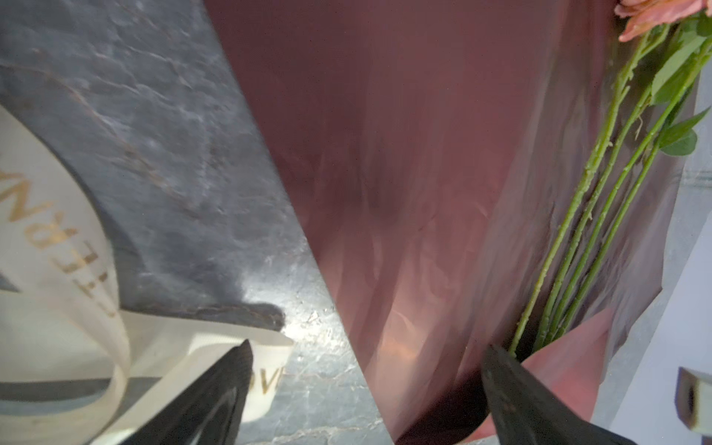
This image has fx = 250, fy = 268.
If a robot wrongly reported which side of the cream ribbon at x=171, y=353 the peach-pink flower at x=646, y=14 is on, what did it report, right or left?
Answer:
Left
To decrease the gap between the cream ribbon at x=171, y=353 and the peach-pink flower at x=646, y=14 by moving only the cream ribbon at x=171, y=353, do I sweep it right or left in the image?
Answer:
Right
After exchanging the positions of the cream ribbon at x=171, y=353 and the peach-pink flower at x=646, y=14, would the camera see the peach-pink flower at x=646, y=14 as the nearer of the two?
Answer:
Yes
Rotate this image 180 degrees: would the cream ribbon at x=171, y=353 then appear lower than the peach-pink flower at x=646, y=14?
Answer:
No
With two side-by-side cameras at this spot, which would have the bigger pixel offset between views: the peach-pink flower at x=646, y=14 or the cream ribbon at x=171, y=353?
Answer:
The cream ribbon
